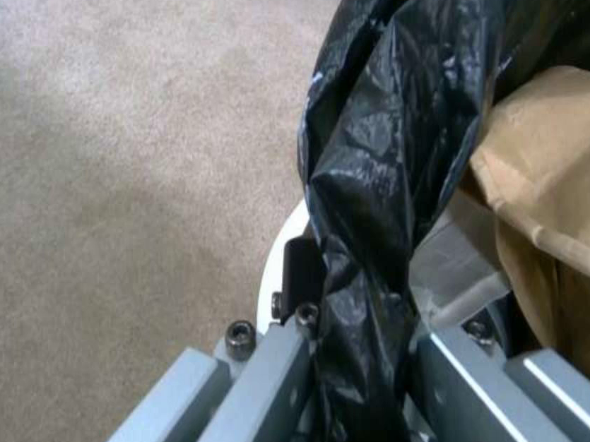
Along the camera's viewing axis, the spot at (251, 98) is 79.2 cm out.
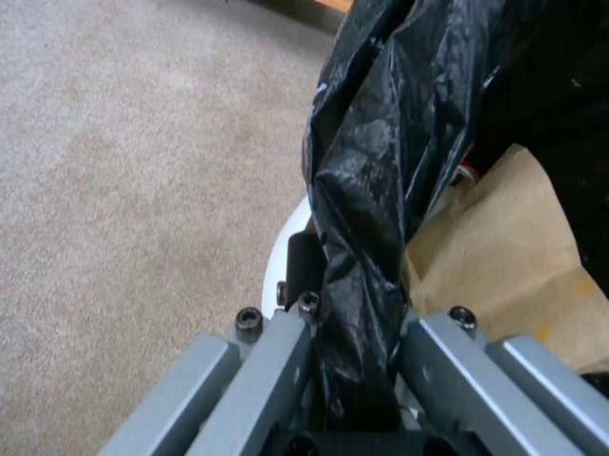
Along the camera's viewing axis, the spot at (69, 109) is 62.3 cm out.
